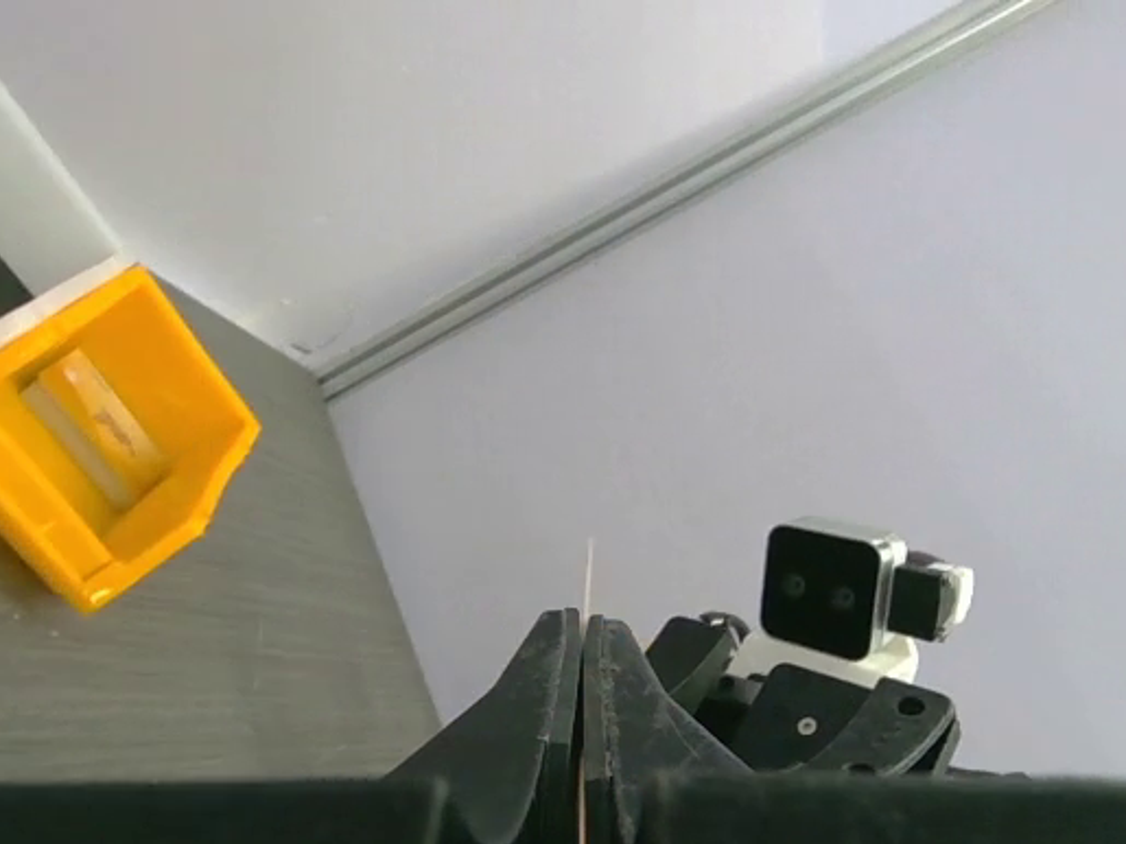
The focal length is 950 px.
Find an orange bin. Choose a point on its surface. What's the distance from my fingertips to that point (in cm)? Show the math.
Where the fingertips would meet: pixel (574, 643), depth: about 14.9 cm
Orange bin: pixel (88, 436), depth: about 54.5 cm
Forward = object depth - fingertip depth = 54.5 - 14.9 = 39.6 cm
Right of the fingertips: about -29.0 cm
Down from the fingertips: about -7.1 cm
Distance = sqrt(forward^2 + right^2 + down^2) = sqrt(39.6^2 + (-29.0)^2 + (-7.1)^2) = 49.6 cm
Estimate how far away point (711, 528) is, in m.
0.85
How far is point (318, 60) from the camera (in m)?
0.65
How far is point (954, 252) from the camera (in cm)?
83.3
